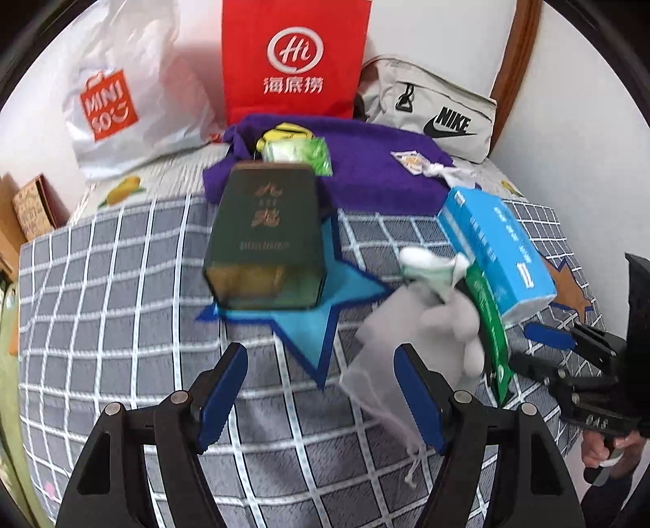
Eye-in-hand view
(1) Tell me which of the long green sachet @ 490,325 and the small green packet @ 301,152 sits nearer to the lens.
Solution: long green sachet
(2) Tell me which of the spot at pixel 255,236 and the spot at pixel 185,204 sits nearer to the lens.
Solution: spot at pixel 255,236
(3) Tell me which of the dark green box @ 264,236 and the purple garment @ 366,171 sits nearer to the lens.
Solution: dark green box
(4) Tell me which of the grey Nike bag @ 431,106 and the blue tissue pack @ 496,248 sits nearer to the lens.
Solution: blue tissue pack
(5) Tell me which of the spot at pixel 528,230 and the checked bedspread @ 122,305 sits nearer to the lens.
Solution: checked bedspread @ 122,305
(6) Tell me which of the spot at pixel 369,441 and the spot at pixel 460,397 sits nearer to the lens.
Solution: spot at pixel 460,397
